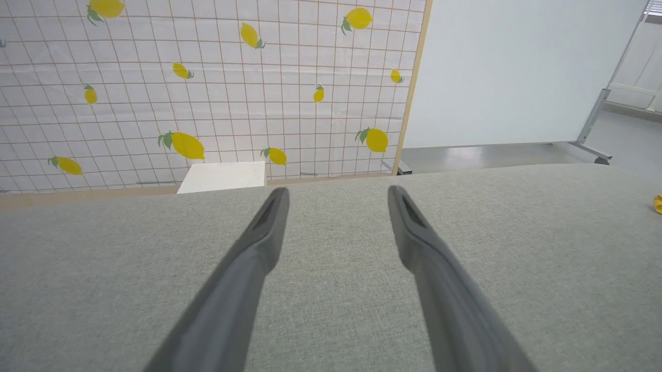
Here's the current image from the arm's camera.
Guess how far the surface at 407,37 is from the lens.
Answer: The camera depth at the surface at 407,37 is 70.6 cm.
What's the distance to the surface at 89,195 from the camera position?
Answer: Looking through the camera, the surface at 89,195 is about 73.8 cm away.
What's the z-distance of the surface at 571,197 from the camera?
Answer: From the look of it, the surface at 571,197 is 32.6 cm from the camera.
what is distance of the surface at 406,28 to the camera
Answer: The range from the camera to the surface at 406,28 is 69.3 cm.
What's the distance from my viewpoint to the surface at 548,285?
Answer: Along the camera's viewing axis, the surface at 548,285 is 19.7 cm out.
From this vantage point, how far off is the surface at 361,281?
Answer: From where the picture was taken, the surface at 361,281 is about 19.3 cm away.
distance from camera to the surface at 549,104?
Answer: From the viewpoint of this photo, the surface at 549,104 is 116.5 cm away.
